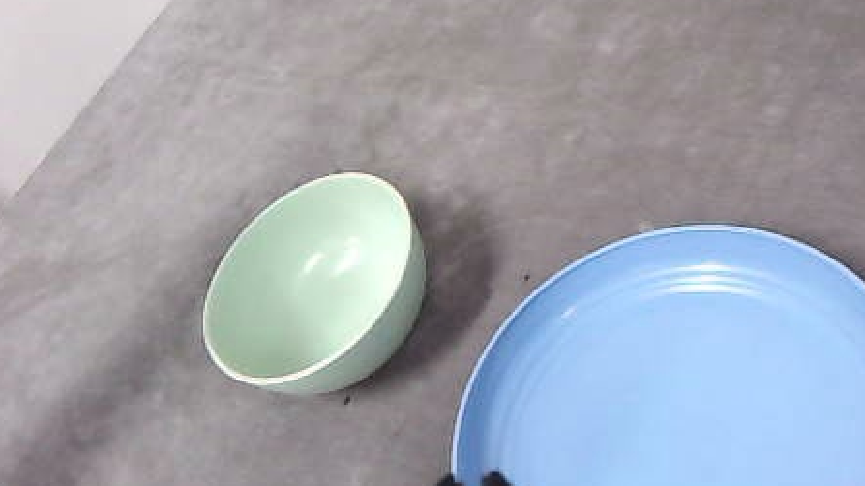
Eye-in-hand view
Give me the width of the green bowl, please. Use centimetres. 13.3 centimeters wide.
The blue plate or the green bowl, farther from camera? The green bowl is further.
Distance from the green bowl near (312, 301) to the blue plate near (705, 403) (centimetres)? Just about 25.9 centimeters.
